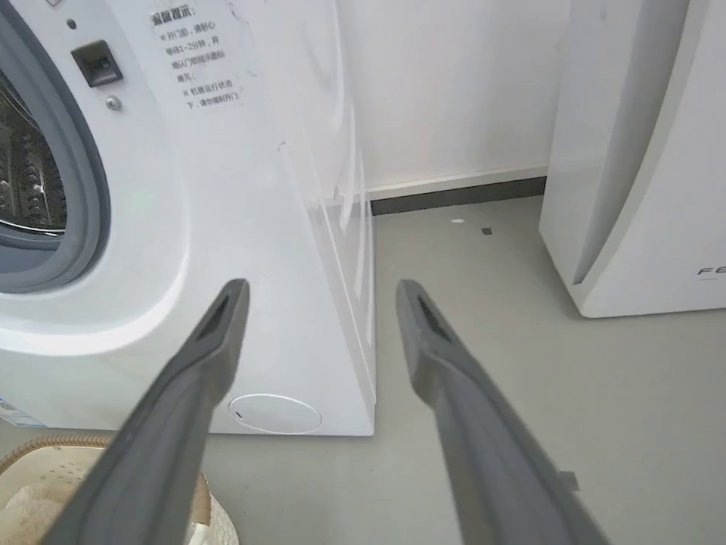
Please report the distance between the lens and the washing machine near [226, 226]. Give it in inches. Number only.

9.7

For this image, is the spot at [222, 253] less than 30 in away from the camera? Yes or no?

Yes.

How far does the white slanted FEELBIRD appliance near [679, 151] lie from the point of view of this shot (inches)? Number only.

14.7

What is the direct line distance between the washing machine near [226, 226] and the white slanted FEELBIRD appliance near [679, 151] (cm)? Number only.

41.7

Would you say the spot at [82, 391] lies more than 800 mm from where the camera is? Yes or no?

No.

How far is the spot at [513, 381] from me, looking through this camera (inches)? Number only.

21.2

